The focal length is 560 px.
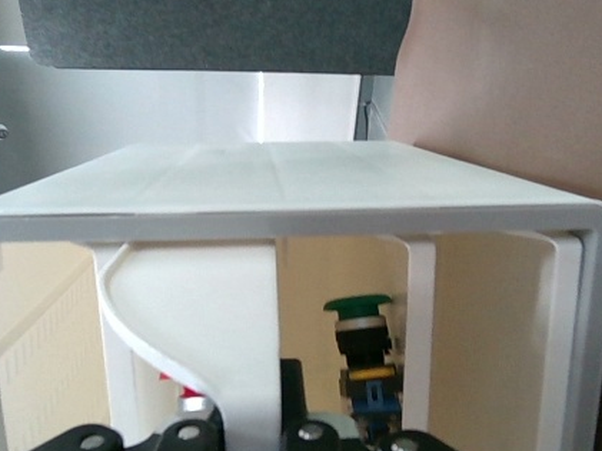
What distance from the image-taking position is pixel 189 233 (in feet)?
0.730

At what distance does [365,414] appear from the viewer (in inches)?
11.47

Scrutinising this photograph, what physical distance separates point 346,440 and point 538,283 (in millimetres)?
184

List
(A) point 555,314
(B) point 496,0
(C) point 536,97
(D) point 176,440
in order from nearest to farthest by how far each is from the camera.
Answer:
(D) point 176,440
(A) point 555,314
(C) point 536,97
(B) point 496,0

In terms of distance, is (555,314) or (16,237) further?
(555,314)

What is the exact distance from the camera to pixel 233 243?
0.221m

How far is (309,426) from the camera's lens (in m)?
0.124

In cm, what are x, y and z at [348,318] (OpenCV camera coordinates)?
(2.6, 5.1, 30.7)

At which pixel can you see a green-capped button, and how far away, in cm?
[358, 344], 30.4 cm

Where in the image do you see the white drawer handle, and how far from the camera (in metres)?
(245,331), 0.162 metres

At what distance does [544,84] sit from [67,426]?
34.2 cm

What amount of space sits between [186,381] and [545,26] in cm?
28.7

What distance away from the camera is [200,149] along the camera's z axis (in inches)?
18.69

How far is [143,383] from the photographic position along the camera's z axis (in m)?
0.233

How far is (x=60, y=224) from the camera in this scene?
21.9 centimetres

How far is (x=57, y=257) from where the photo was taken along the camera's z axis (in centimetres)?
32.9

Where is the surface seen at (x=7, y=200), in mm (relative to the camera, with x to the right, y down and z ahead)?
(-129, -11, 243)

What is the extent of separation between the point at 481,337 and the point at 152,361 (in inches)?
8.79
